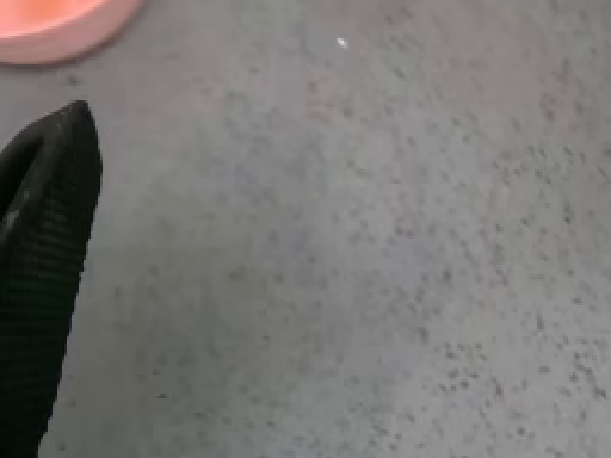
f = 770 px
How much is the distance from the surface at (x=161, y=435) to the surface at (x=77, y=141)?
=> 27 cm
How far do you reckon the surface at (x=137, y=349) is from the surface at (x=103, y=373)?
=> 2 cm
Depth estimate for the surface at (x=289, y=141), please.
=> 41 cm
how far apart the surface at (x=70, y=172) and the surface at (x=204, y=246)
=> 28 cm
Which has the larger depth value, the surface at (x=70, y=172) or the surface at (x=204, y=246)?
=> The surface at (x=204, y=246)
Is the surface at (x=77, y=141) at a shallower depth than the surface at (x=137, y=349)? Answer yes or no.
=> Yes
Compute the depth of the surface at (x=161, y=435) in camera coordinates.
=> 36 cm
